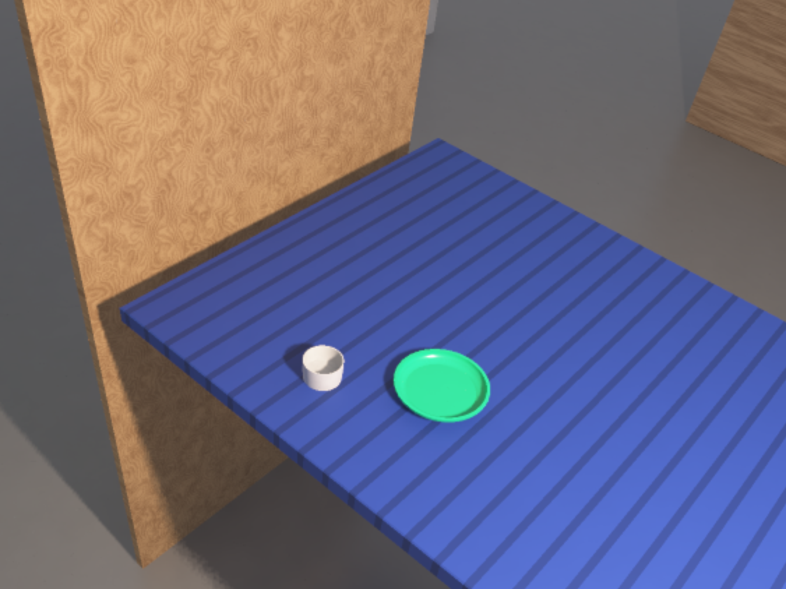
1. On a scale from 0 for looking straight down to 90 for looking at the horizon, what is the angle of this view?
50 deg
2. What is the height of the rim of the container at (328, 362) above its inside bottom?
2.5 centimetres
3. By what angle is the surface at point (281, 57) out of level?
90 deg
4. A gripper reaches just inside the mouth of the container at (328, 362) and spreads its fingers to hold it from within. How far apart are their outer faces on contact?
5.4 centimetres
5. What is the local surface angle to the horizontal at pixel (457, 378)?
1 deg
